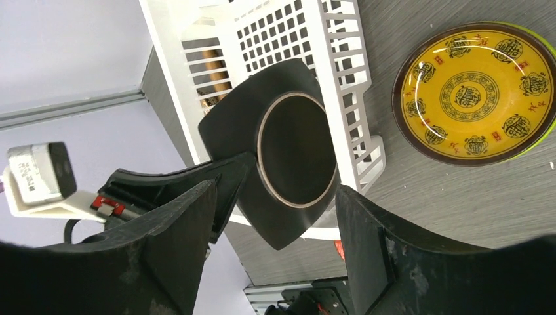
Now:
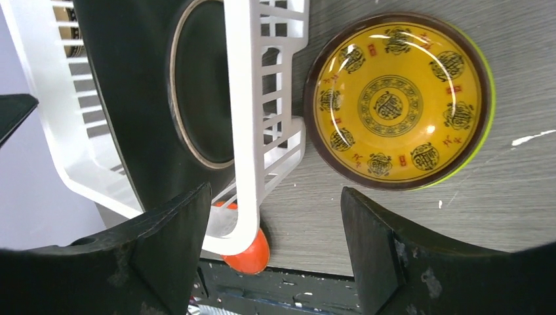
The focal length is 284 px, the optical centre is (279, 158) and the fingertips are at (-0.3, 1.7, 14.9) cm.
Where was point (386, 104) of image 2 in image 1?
[464, 95]
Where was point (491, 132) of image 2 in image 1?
out of view
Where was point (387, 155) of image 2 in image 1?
[480, 136]
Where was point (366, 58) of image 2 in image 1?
[435, 67]
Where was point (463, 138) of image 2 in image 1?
[546, 100]
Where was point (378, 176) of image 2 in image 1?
[478, 155]
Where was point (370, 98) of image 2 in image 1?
[449, 96]
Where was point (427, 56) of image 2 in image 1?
[486, 50]
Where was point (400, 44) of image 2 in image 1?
[461, 48]
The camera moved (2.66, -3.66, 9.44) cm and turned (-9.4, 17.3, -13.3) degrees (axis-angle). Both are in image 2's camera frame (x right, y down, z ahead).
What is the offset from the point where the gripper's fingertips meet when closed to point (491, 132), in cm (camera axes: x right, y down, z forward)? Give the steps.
Same point in image 1: out of view, so can't triangulate
Depth by eye ≈ 23.0 cm
Right of the camera ≈ 17.4 cm
Down from the camera ≈ -2.1 cm
Offset = (right, down, depth) - fingertips = (17.4, -2.1, 23.0) - (-0.3, 1.7, 14.9) = (17.7, -3.8, 8.1) cm
Would closing now pinch that exact spot? no
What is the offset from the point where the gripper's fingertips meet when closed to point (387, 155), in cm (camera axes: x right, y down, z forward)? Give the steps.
Same point in image 1: (480, 136)
Lens distortion: small
Without the rotation = (480, 136) rotated by (9.4, -17.3, 13.3) degrees = (378, 127)
Disparity in y = 127 - 155 = -28 px
Pixels from centre = 127 - 158 = -31 px
Depth = (focal length * move down - pixels from centre * move ahead) / disparity = (284 * (-3.66) - (-31) * 9.44) / (-28) = (-1039.44 - (-292.64)) / (-28) = -746.8 / (-28) = 26.7 cm
Right of the camera = (x - centre x) * depth / focal length = (387 - 279) * 26.7 / 284 = 10.2 cm
Down from the camera = (y - centre y) * depth / focal length = (155 - 158) * 26.7 / 284 = -0.3 cm
Offset = (right, down, depth) - fingertips = (10.2, -0.3, 26.7) - (-0.3, 1.7, 14.9) = (10.5, -2.0, 11.8) cm
Would closing now pinch that exact spot? no
